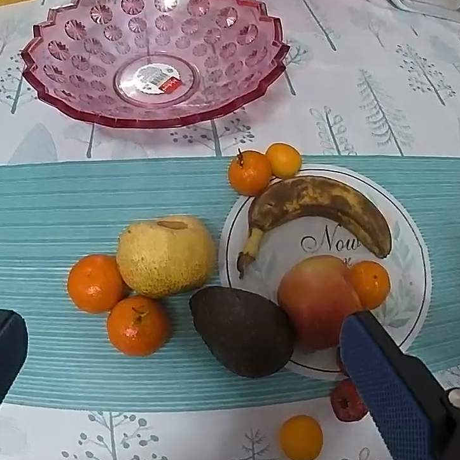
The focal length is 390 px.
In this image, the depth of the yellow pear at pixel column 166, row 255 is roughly 257 mm.
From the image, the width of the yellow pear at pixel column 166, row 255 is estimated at 69 mm.
